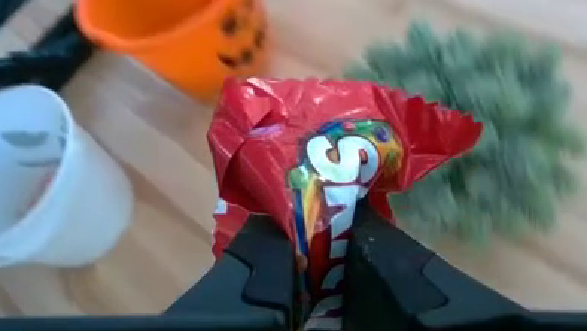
Of the red candy packet at pixel (331, 158) and point (432, 300), which sits deeper in the scene?

The red candy packet at pixel (331, 158)

From where this photo was taken, how far away is point (130, 105) (mm)?

519 mm

For the log: distance between point (322, 18) and the red candy packet at pixel (331, 158) (mm)?

430 mm

How much distance separates the camera from point (376, 325) (mm)?

73 mm

